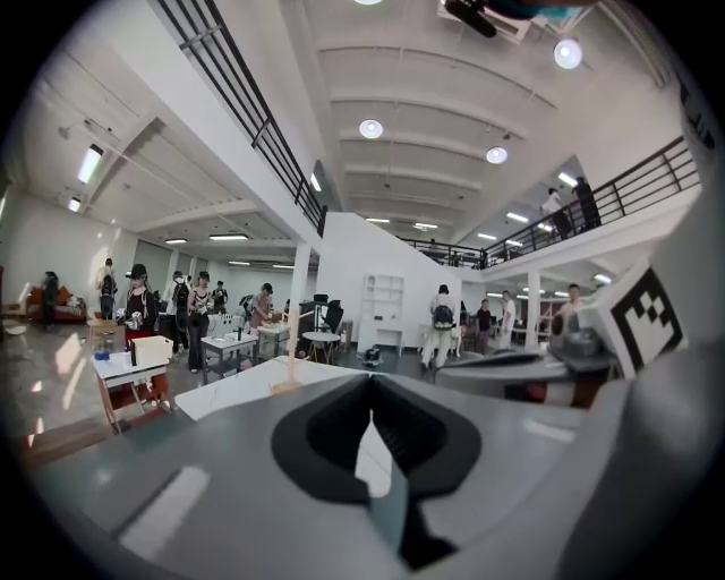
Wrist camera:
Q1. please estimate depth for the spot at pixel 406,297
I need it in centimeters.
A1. Approx. 428.3 centimeters.

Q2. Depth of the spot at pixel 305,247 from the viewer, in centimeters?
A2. Approx. 362.8 centimeters.

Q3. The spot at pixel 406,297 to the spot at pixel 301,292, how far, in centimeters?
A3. Approx. 251.5 centimeters.

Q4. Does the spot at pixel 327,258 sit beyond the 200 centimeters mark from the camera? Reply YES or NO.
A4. YES.

